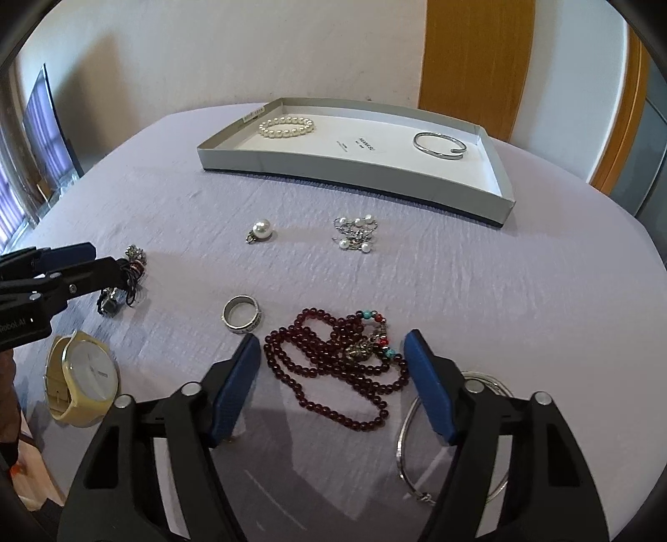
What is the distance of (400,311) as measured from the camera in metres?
0.136

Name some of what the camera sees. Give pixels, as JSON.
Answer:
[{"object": "red bead necklace", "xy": [334, 367]}]

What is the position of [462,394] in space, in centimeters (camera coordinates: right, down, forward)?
(4.2, 4.0, 6.9)

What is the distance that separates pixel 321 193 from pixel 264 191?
49mm

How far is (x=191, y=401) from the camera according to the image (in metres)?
0.065

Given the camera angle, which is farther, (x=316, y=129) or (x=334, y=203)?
(x=316, y=129)

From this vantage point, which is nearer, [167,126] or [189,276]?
[189,276]

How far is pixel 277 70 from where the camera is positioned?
14.30 inches

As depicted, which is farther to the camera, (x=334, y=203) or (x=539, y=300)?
(x=334, y=203)

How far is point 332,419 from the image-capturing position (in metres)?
0.102

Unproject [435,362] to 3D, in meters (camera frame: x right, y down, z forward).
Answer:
(0.039, 0.034, 0.088)

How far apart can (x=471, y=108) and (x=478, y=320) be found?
35.5cm

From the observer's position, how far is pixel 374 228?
0.174 metres

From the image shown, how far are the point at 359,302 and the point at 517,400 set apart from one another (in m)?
0.095

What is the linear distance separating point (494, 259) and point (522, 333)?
0.189 ft

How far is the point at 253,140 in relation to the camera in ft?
0.912

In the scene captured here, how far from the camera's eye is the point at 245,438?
0.096 metres

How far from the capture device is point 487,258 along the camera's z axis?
15.7 centimetres
